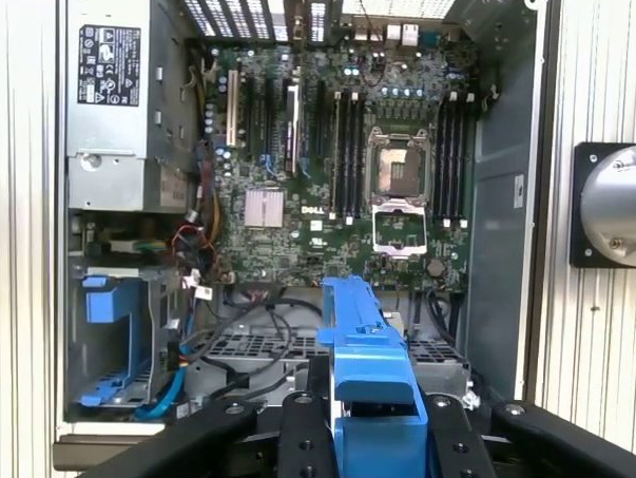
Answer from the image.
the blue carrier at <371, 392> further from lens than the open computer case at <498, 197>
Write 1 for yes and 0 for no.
0

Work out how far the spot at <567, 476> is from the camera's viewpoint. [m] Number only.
0.091

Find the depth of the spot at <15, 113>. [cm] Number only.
52.5

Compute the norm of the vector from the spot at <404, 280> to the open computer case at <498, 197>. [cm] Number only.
14.8

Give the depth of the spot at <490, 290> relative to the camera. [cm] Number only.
44.3

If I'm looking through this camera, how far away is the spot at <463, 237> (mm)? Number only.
512

